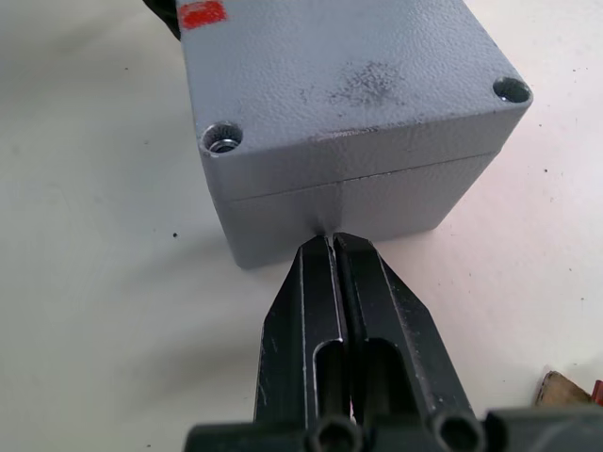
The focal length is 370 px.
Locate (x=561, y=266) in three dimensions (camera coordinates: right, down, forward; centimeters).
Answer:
(8.2, 1.4, 11.5)

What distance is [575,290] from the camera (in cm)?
11.2

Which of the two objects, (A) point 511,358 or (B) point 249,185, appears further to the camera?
(A) point 511,358

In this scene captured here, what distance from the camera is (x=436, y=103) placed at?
0.070 metres

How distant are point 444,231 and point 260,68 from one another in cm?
7.7

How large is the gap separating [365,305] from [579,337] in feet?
0.259

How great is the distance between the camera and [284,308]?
74mm

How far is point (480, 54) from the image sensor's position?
7.7 cm

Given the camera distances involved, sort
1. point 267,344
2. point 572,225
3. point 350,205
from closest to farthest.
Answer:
point 267,344
point 350,205
point 572,225

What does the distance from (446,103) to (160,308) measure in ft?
0.286

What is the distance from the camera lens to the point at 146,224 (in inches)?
4.45

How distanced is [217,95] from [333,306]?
0.047 meters

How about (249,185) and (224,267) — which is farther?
(224,267)

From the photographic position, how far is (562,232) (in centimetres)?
12.1

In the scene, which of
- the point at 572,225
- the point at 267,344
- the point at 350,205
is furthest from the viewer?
the point at 572,225

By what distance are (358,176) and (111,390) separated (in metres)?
0.080

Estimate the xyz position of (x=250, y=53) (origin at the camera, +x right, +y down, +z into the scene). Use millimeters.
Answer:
(-11, -36, 77)

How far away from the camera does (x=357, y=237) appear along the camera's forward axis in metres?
0.097

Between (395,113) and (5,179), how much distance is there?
0.126 m

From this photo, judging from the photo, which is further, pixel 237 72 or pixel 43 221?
pixel 43 221

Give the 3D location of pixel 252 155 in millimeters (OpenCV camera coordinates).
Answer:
(-9, -12, 66)

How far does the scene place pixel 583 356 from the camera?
102 millimetres

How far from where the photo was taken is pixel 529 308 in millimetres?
108
